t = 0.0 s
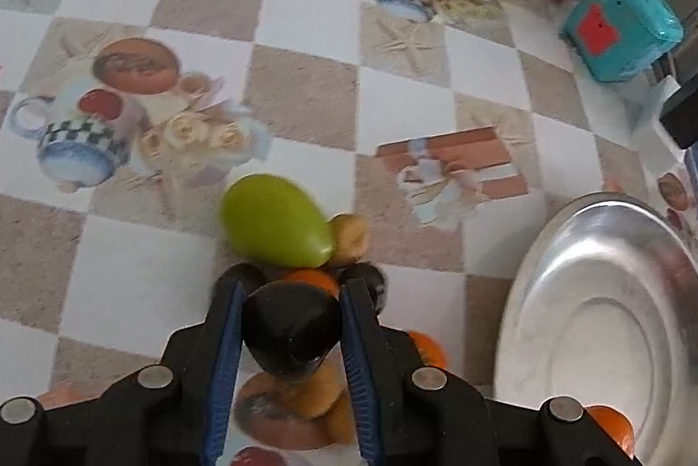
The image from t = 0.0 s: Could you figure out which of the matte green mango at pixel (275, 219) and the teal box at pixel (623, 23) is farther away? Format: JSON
{"result": "teal box"}
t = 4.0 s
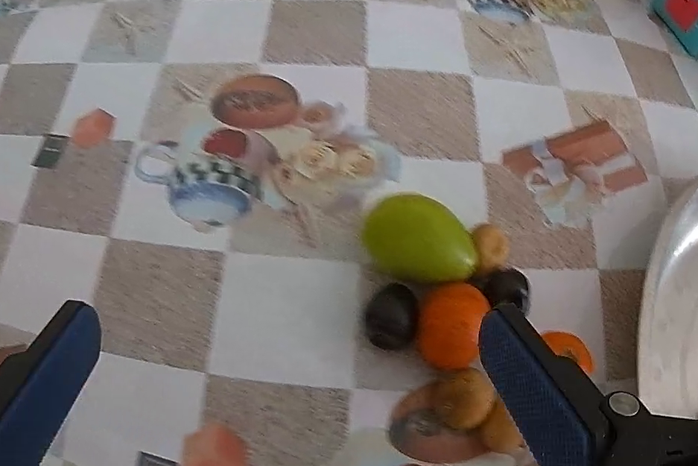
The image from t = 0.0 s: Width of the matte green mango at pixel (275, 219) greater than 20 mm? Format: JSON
{"result": true}
